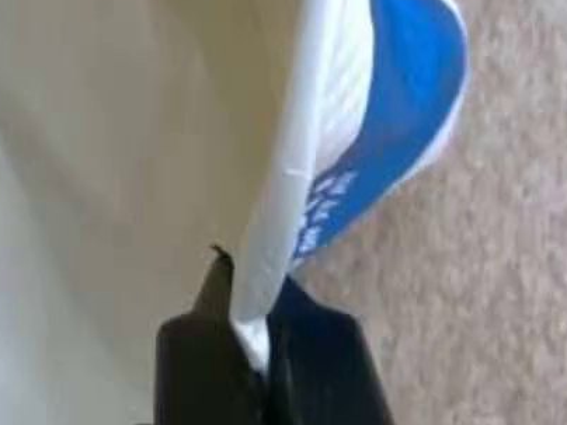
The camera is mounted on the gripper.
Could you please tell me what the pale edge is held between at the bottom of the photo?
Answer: Two dark gripper fingers
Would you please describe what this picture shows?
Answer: A blurry close-up shows dark gripper fingers pinching the edge of a pale item, with a curved blue and white part beside it and a speckled brownish surface on the right.
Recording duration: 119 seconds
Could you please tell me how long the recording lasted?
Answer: 119 seconds
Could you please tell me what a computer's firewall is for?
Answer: Blocking unwanted network traffic
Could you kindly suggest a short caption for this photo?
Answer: A gripper pinches the edge of a white and blue item above a speckled surface.
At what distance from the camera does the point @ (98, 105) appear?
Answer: 15.7 cm
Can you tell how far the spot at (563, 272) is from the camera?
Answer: 23.9 cm
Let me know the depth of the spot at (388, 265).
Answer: 20.4 cm
